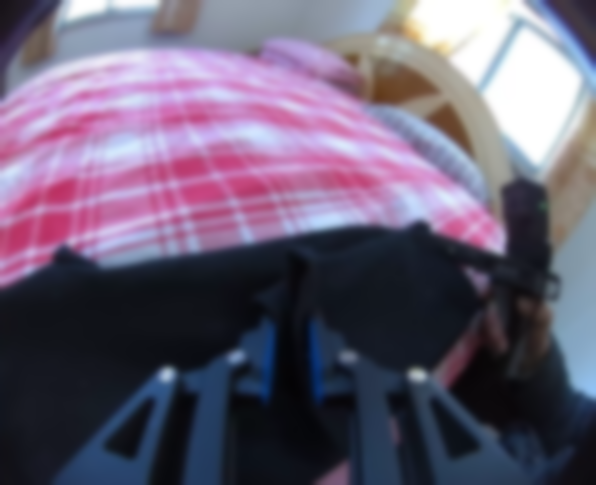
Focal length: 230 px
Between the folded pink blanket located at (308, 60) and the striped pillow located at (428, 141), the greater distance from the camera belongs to the folded pink blanket.
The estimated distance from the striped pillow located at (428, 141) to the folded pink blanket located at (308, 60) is 741 mm.
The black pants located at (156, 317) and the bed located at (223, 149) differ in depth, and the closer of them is the black pants.
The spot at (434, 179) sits 433 mm from the camera.
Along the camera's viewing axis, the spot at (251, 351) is 79 mm out.
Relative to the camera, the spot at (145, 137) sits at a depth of 187 mm.
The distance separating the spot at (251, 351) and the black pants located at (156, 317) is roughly 51 mm.
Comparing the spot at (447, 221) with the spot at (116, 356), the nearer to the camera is the spot at (116, 356).
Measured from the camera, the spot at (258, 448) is 81 mm away.
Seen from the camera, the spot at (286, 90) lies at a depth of 509 mm.
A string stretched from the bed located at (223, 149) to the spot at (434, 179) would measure 464 mm.
